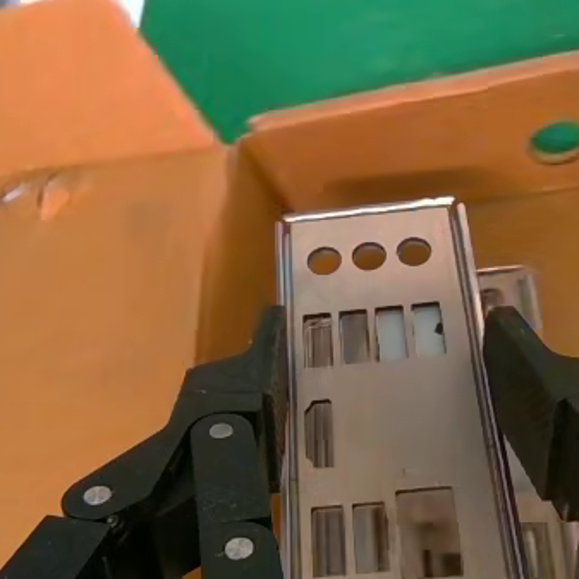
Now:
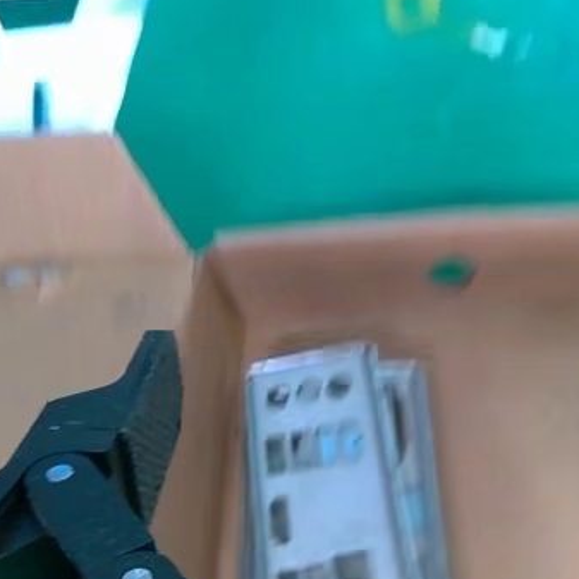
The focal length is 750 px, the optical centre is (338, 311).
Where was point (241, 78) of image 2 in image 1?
out of view
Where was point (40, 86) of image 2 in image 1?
out of view
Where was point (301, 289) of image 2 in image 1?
[364, 178]
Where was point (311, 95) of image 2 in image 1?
out of view
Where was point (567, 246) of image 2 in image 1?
out of view
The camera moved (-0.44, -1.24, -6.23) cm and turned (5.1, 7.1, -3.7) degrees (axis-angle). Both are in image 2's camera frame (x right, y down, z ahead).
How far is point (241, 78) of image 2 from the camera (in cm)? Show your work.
In image 1: out of view, so can't triangulate
Estimated depth ≈ 42.4 cm
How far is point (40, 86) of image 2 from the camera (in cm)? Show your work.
In image 1: out of view, so can't triangulate
Estimated depth ≈ 59.9 cm
